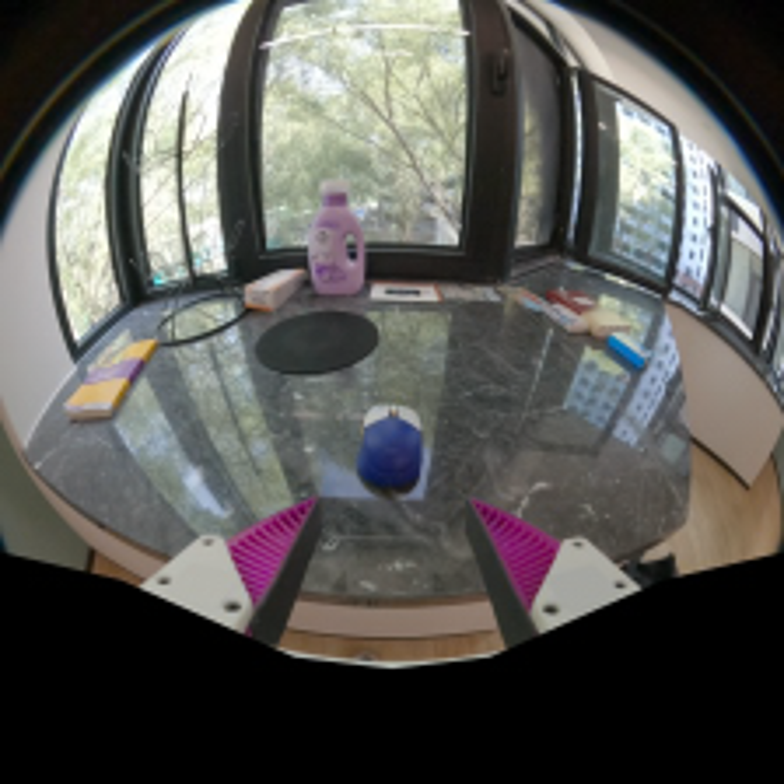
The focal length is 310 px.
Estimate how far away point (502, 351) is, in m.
0.49
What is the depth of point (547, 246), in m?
1.12
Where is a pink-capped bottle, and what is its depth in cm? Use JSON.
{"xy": [337, 243], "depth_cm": 59.5}
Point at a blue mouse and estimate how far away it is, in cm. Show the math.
Pixel: (390, 446)
Edge pixels: (362, 448), (421, 448)
Apparent size = 421 - 362 = 59 px
Actual size ≈ 5.7 cm
Distance = focal length × actual size / apparent size = 310 × 5.7 / 59 = 29.9 cm
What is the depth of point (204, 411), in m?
0.36
